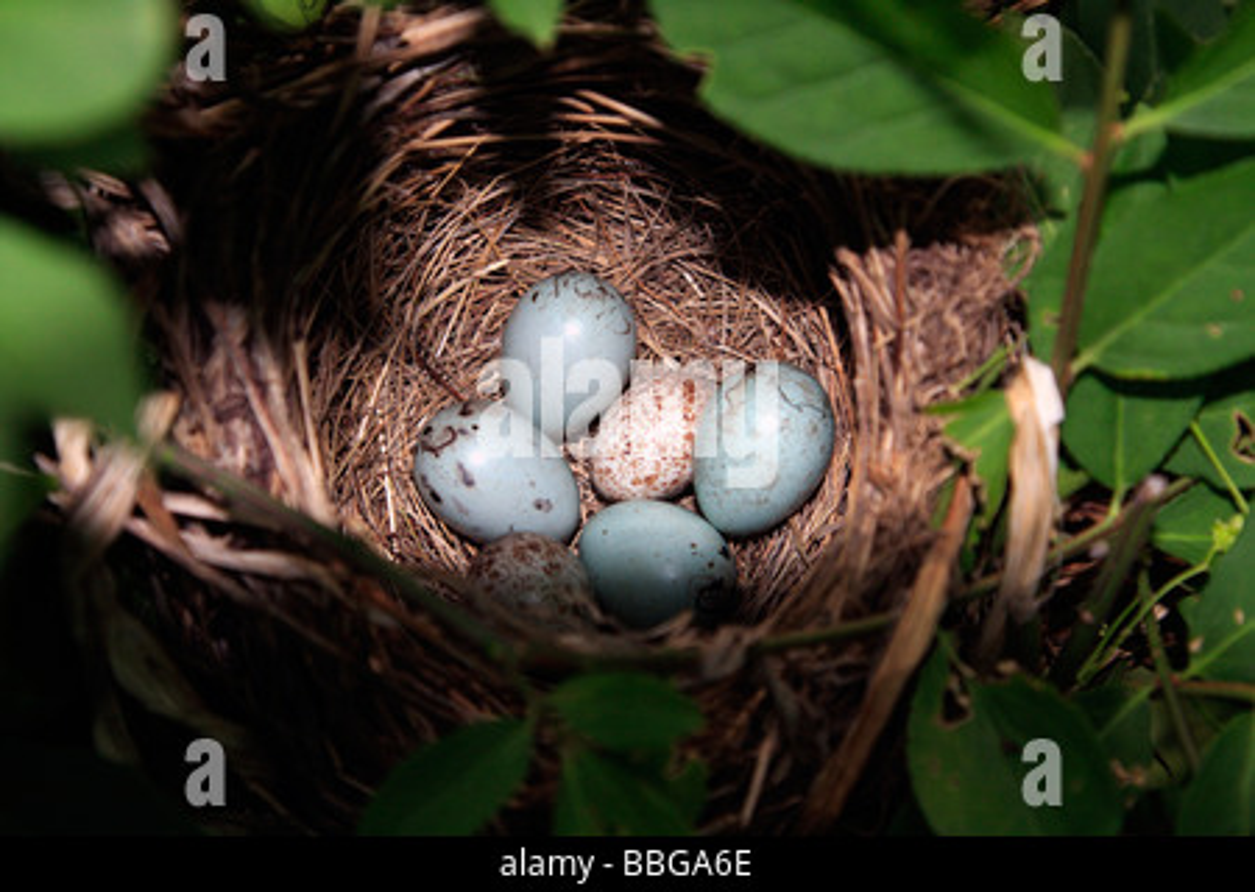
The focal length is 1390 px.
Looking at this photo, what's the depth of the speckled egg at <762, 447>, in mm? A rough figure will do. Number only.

191

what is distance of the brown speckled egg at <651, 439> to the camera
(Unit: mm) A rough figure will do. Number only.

207

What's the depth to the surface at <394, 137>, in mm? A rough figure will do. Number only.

180

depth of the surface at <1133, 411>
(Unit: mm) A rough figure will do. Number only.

154

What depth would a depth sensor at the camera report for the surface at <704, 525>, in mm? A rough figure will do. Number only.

199

